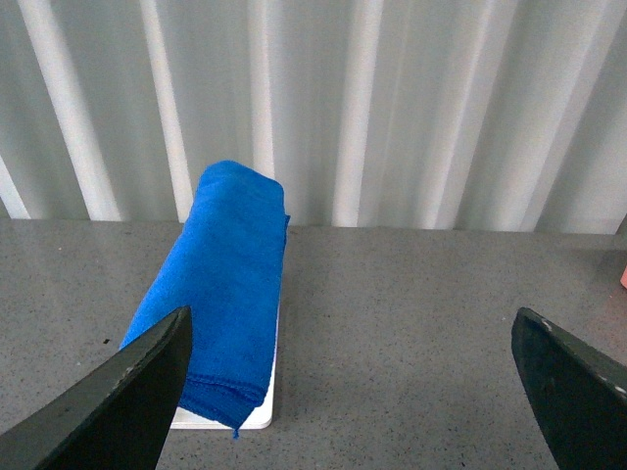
[request] Is it a move to the right to line the TCP up with the towel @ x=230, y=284? Write 1 for yes and 0 for no.
[reply] 0
[request] Would the towel remain out ahead of the end effector after it moves 400 millimeters forward? Write 1 for yes and 0 for no.
[reply] 0
